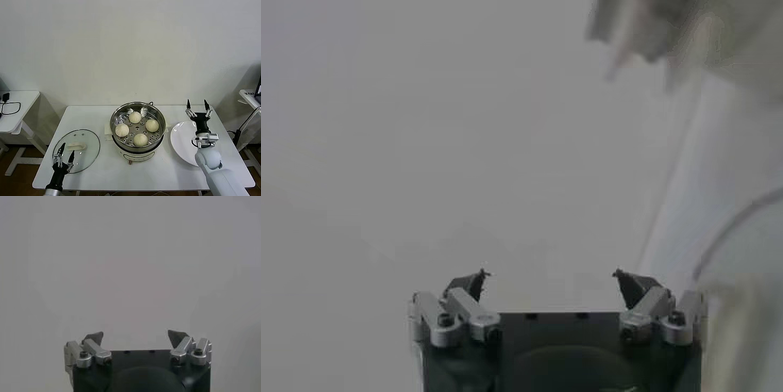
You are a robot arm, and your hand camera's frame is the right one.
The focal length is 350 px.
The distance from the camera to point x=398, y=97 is 25.5 inches.
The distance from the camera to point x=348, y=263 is 26.4 inches.
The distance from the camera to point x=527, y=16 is 24.7 inches.
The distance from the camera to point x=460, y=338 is 6.2 inches.
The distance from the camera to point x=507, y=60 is 25.0 inches.
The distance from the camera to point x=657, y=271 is 21.5 inches.
